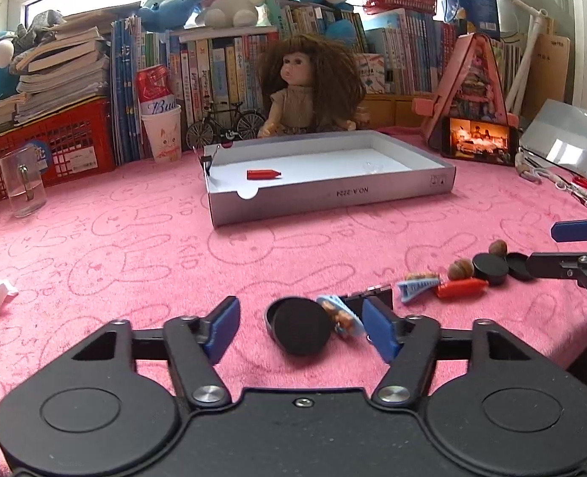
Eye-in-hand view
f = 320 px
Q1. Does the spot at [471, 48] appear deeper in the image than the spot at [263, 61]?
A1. No.

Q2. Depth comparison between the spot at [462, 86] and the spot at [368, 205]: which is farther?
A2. The spot at [462, 86].

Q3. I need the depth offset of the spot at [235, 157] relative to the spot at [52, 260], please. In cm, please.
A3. About 24 cm.

